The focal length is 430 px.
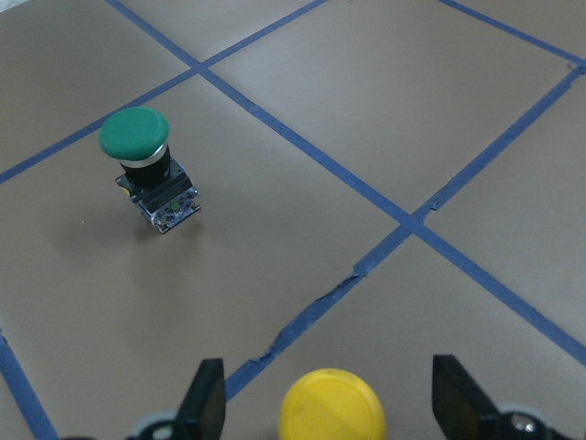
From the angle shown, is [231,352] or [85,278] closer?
[231,352]

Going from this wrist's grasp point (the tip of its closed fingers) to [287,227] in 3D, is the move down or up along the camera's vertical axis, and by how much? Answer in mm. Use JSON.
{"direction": "up", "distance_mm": 52}

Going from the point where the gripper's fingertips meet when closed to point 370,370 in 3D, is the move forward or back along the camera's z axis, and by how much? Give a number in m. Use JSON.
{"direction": "forward", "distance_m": 0.073}

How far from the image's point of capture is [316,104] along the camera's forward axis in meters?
0.355

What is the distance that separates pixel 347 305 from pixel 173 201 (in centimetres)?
12.9

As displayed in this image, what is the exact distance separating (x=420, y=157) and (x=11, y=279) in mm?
294

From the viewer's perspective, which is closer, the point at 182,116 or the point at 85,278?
the point at 85,278

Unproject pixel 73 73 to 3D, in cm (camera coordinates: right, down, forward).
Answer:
(-20.6, -13.6, 39.6)

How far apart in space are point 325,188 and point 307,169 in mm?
23

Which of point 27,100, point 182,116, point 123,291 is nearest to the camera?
point 123,291

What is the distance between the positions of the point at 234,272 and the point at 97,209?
11.6cm

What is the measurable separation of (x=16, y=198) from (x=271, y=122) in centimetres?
20.1

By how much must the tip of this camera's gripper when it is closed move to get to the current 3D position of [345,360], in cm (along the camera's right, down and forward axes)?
(1.6, 2.1, 7.7)

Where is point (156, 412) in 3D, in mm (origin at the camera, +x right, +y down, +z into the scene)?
(-74, 103, 227)

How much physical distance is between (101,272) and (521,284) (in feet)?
0.863

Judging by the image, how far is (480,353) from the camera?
0.235 m

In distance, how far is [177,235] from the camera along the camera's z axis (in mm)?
289

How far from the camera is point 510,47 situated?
1.261ft

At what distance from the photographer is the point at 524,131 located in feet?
1.069

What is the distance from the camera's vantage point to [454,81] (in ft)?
1.189

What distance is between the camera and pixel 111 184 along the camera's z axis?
0.318 meters

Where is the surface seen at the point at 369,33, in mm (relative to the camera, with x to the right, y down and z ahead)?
(71, -178, 407)

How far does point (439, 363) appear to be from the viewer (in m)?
0.143

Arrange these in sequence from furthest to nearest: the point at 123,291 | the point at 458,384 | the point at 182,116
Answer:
the point at 182,116 → the point at 123,291 → the point at 458,384

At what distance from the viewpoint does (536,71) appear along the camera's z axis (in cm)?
36.3

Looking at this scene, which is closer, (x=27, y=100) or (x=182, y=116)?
(x=182, y=116)

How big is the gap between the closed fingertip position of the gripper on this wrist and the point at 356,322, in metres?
0.092
